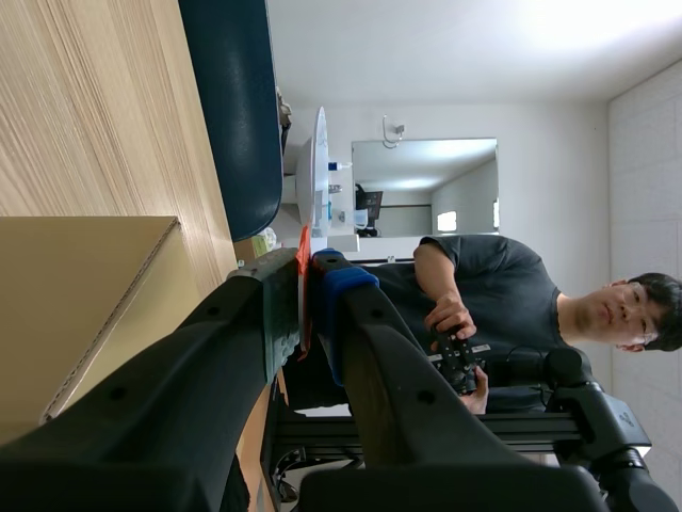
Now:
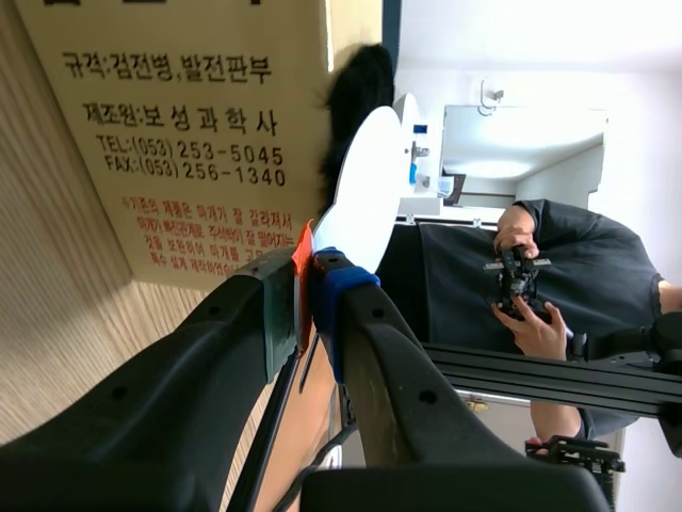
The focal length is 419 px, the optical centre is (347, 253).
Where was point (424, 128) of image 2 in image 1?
[334, 166]
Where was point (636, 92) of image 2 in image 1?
[517, 118]
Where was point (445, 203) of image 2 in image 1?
[362, 234]
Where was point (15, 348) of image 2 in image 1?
out of view
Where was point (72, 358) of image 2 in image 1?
out of view
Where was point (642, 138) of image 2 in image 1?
[527, 158]
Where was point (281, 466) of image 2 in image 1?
out of view
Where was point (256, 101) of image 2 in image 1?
out of view
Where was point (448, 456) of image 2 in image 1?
on the gripper
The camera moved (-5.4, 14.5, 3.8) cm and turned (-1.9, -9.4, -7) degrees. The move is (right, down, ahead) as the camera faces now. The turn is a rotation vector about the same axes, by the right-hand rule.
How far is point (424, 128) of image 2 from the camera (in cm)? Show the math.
Same point in image 1: (334, 166)
Lens distortion: small
With the camera's turn undone = (334, 166) rotated by (1.9, 9.4, 7) degrees = (415, 154)
Parallax in y = 154 − 128 = 26 px
Pixels from centre = 154 − 253 = -99 px
Depth = (focal length × move down − pixels from centre × move ahead) / parallax = (419 × 14.5 − (-99) × 3.8) / 26 = (6075.5 − (-376.2)) / 26 = 6451.7 / 26 = 248.1 cm
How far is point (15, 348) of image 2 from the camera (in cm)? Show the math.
Same point in image 1: out of view, so can't triangulate
Depth ≈ 14.4 cm
